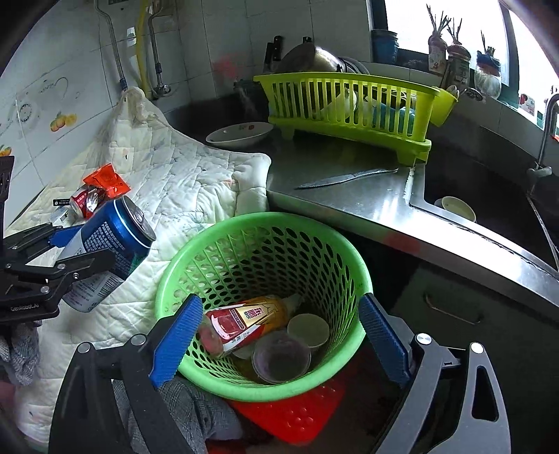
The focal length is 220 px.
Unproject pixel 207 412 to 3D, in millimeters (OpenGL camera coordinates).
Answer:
(-118, -288, -253)

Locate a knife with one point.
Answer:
[346, 178]

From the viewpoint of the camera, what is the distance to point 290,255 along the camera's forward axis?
37.2 cm

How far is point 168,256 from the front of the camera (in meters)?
0.285

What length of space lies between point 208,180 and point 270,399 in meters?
0.340

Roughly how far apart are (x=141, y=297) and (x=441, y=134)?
2.753 feet

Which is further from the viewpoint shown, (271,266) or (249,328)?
(271,266)

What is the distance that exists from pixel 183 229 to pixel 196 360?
18.5cm

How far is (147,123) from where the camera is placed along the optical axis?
505mm

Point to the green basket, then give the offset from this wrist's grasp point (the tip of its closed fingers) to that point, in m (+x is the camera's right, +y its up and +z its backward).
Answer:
(356, 279), offset (0.094, -0.015, -0.118)

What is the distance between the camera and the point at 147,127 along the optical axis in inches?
20.03

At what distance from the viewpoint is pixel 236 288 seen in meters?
0.407

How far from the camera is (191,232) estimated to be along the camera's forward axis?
0.307m

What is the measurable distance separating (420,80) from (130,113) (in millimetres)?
862

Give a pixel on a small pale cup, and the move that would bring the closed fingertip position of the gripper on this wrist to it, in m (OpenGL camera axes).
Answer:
(309, 330), offset (0.054, -0.129, -0.227)

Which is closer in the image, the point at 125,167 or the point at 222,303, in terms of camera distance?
the point at 222,303

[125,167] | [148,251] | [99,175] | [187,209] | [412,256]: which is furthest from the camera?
[125,167]

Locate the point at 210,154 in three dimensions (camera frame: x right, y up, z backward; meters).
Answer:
(-0.158, 0.193, -0.457)

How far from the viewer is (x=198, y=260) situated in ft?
1.057

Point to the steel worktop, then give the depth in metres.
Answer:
[349,206], 0.292 metres

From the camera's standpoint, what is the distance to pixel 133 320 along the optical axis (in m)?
0.242

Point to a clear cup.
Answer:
(281, 356)
